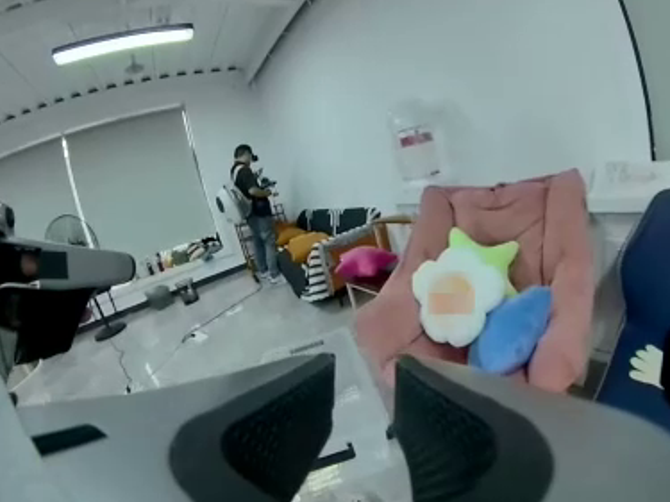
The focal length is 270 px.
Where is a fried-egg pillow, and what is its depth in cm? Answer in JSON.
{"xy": [458, 288], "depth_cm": 76.3}
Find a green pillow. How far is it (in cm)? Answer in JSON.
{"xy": [497, 256], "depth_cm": 86.6}
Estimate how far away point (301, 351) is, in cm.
119.9
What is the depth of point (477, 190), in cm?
103.9
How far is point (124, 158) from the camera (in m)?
2.77
